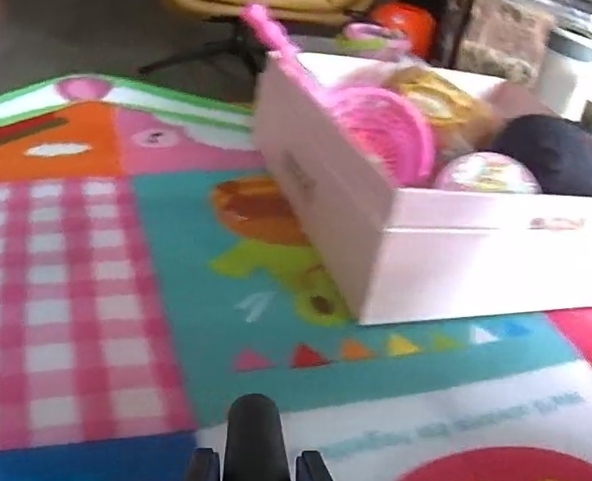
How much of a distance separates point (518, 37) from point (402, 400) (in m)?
0.834

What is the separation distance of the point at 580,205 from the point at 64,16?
3.177 m

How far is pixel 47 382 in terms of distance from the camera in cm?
21.5

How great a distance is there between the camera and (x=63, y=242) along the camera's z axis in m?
0.295

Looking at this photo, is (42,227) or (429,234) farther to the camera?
(42,227)

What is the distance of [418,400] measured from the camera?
241 millimetres

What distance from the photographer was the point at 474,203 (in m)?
0.258

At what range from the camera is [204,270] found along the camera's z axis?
29.3cm

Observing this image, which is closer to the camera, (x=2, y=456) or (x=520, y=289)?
(x=2, y=456)

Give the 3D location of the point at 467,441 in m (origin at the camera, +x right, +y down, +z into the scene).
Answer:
(0.069, 0.077, 0.226)

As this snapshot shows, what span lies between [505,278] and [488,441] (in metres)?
0.089

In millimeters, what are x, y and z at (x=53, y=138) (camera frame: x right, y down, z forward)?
(-165, -73, 397)

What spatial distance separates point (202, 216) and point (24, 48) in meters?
2.477

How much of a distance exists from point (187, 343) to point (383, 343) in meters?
0.087

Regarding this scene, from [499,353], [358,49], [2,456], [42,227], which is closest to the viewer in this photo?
[2,456]

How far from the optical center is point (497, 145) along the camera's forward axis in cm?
34.6

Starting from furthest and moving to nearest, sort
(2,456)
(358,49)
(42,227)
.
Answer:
(358,49) → (42,227) → (2,456)

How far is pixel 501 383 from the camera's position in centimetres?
25.9

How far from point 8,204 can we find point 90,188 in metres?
0.050

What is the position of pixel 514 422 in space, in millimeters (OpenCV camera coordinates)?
(93, 74, 239)

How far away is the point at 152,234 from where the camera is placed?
1.027ft

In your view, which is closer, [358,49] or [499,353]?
[499,353]

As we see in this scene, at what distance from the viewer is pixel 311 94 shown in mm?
325
